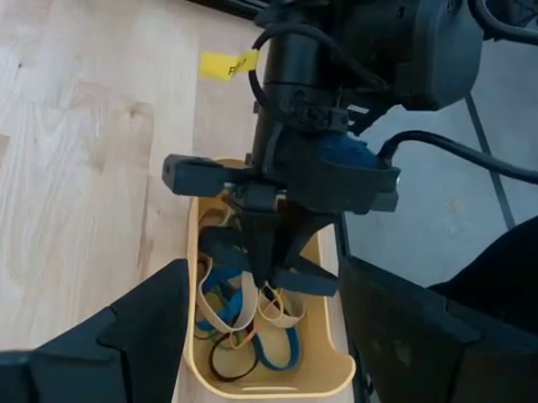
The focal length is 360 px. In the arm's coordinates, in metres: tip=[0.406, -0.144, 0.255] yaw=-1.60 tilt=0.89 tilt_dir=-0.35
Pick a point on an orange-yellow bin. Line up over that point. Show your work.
Orange-yellow bin: pixel (321, 375)
Going straight down, the gripper lands at: (136, 350)
Gap right in the picture ≈ 0.148 m
Gap up in the picture ≈ -0.021 m
Picture right, in the arm's axes = (cos(yaw), sin(yaw)) = (cos(-1.60), sin(-1.60)) = (-0.029, -1.000)
Picture up, in the arm's axes = (-sin(yaw), cos(yaw)) = (1.000, -0.029)
Move = gap right · picture right + gap up · picture up = 0.148 · (-0.029, -1.000) + (-0.021) · (1.000, -0.029) = (-0.025, -0.147) m
Goal = tip + move = (0.406, -0.144) + (-0.025, -0.147) = (0.381, -0.291) m
Distance to move = √((-0.025)² + (-0.147)²) = 0.149 m
Lined up to begin with (within 0.02 m)? 0.149 ≥ 0.02, so no
